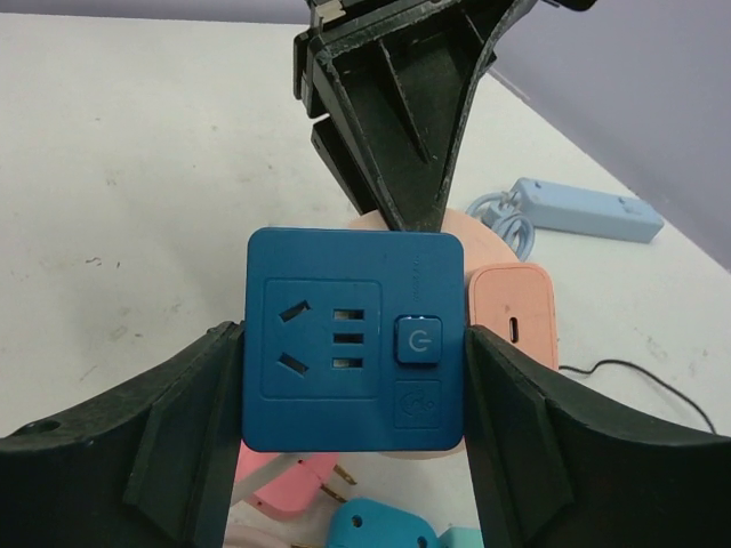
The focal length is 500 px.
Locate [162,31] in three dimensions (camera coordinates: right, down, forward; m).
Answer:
(-0.235, -0.281, 0.568)

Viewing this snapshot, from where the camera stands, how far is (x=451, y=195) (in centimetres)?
49.5

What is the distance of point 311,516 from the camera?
0.256 meters

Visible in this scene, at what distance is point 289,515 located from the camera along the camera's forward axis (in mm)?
248

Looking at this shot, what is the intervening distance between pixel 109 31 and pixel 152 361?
429 mm

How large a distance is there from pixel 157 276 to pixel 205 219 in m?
0.068

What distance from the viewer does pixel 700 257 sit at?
0.552 m

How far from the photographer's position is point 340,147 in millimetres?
229

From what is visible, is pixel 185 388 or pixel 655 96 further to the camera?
pixel 655 96

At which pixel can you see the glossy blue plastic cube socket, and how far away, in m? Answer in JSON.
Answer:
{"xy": [334, 332], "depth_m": 0.127}

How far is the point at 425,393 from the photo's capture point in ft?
0.423

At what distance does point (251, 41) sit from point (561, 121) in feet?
1.453

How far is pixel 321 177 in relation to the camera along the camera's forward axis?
1.506 ft

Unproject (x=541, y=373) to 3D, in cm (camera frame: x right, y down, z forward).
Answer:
(3.5, 2.0, 10.0)

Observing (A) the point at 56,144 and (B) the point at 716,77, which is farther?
(B) the point at 716,77

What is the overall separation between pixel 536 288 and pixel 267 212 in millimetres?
288

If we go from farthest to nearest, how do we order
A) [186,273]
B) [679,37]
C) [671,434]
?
[679,37], [186,273], [671,434]

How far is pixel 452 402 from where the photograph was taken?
13.0 cm
